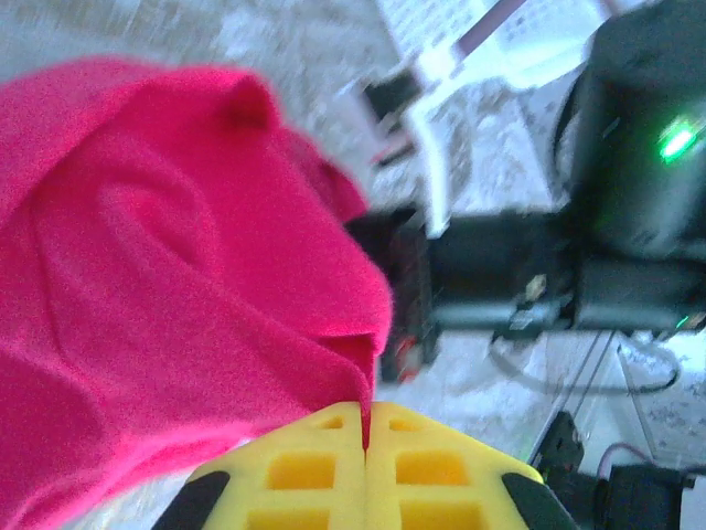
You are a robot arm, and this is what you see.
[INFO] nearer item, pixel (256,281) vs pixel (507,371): pixel (256,281)
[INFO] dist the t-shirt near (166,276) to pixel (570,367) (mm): 545
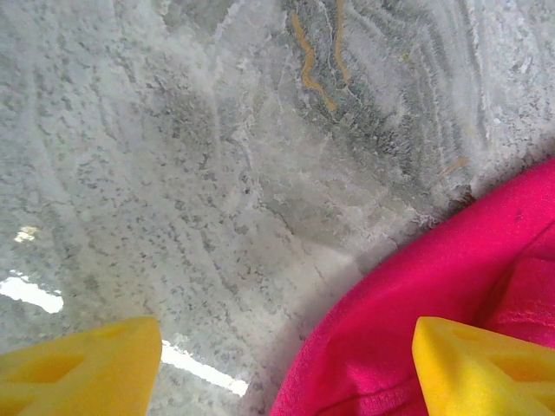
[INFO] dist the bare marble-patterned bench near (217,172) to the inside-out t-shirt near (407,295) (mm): 74
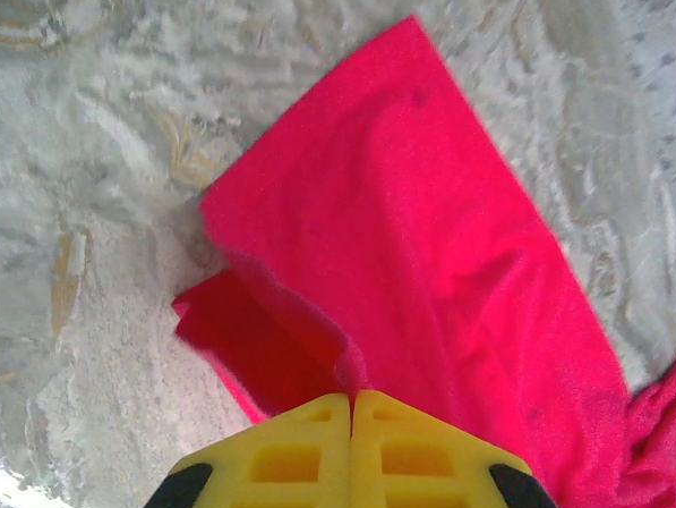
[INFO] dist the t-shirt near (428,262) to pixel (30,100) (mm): 237
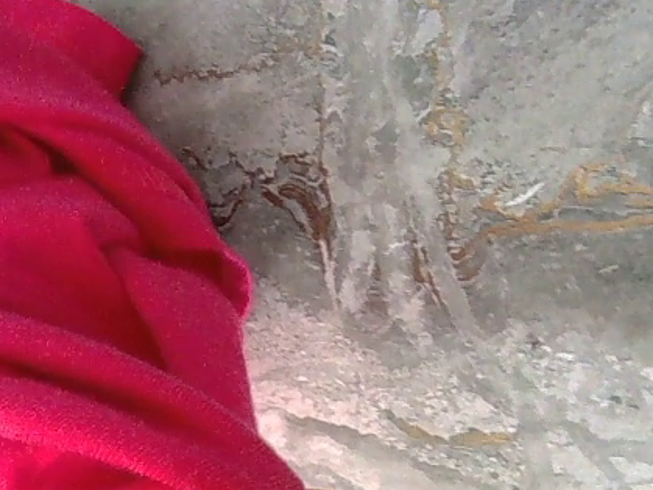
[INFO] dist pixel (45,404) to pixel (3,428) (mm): 7
